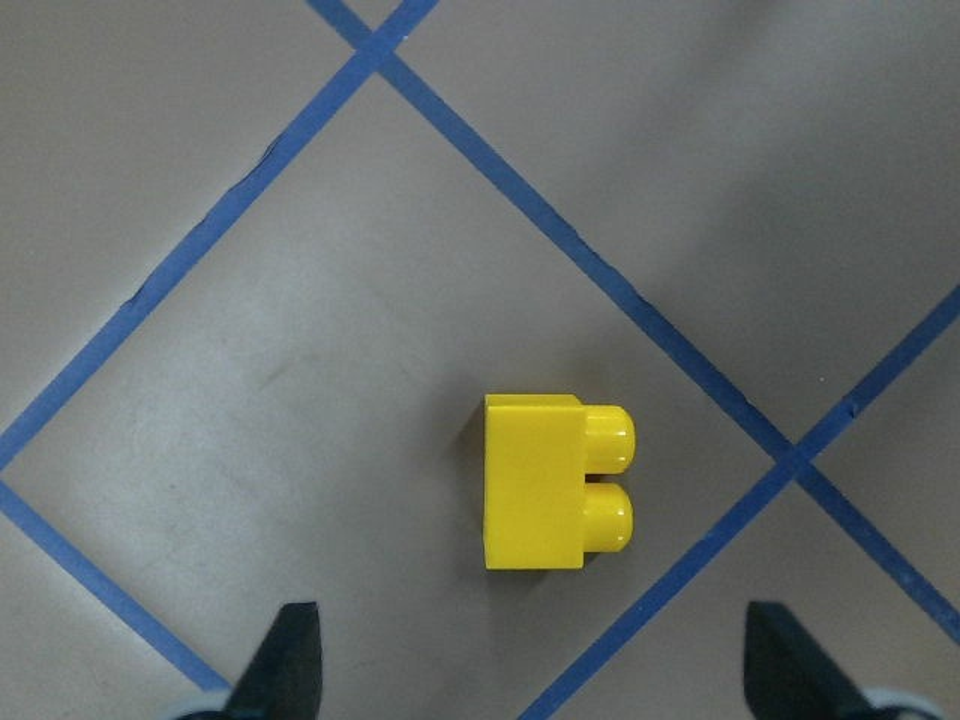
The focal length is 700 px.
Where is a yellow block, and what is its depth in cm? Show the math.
Pixel: (548, 516)
Opposite edges: (560, 395), (560, 567)
Span in pixels = 567 - 395 = 172 px
Actual span ≈ 6.5 cm
Distance = focal length · actual span / span in pixels = 700 · 6.5 / 172 = 26.5 cm
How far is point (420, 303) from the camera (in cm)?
28.3
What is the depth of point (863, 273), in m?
0.29
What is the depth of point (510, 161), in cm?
27.9
